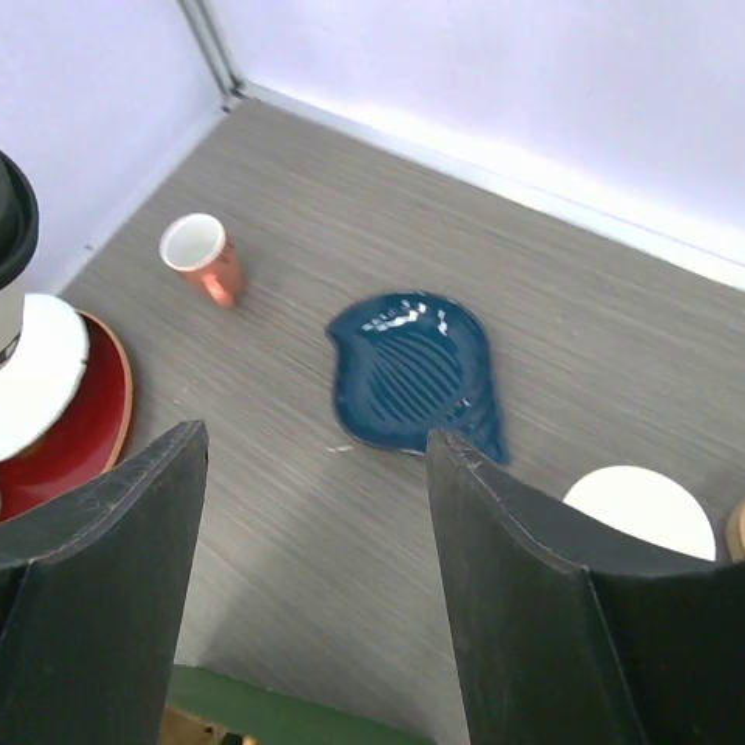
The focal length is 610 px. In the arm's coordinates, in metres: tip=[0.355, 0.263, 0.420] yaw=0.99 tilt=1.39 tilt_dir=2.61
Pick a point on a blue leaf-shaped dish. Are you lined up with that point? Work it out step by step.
Blue leaf-shaped dish: at (413, 356)
Going straight down, the gripper lands at: (438, 629)
Gap right in the image ≈ -0.002 m
Gap up in the image ≈ 0.240 m
Image right, in the arm's axes = (cos(yaw), sin(yaw)) = (cos(0.99), sin(0.99)) = (0.549, 0.836)
Image up, in the arm's axes = (-sin(yaw), cos(yaw)) = (-0.836, 0.549)
Move = gap right · image right + gap up · image up = -0.002 · (0.549, 0.836) + 0.240 · (-0.836, 0.549) = (-0.202, 0.130) m
Goal = tip + move = (0.355, 0.263) + (-0.202, 0.130) = (0.153, 0.393) m
Length of the move = √((-0.202)² + 0.130²) = 0.240 m
Lined up (within 0.02 m)? 0.240 ≥ 0.02, so no
